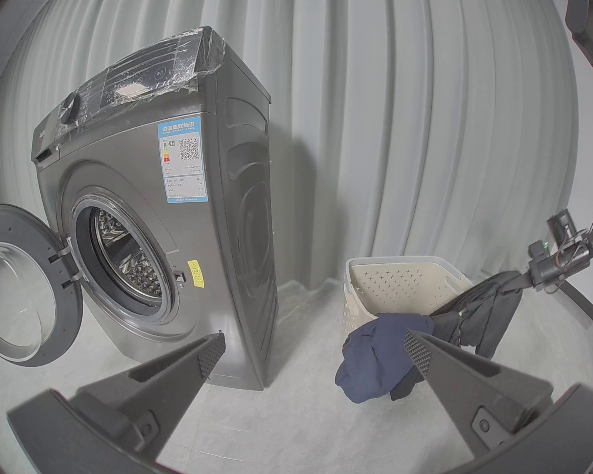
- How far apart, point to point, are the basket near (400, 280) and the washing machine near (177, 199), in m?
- 0.693 meters.
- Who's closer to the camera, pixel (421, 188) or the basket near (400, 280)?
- The basket near (400, 280).
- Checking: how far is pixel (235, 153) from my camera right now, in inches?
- 12.1 inches.
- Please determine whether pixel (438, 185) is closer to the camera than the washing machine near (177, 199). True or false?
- False.
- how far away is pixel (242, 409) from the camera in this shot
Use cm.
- 45.9 centimeters.
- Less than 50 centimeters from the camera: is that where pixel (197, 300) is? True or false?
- True.
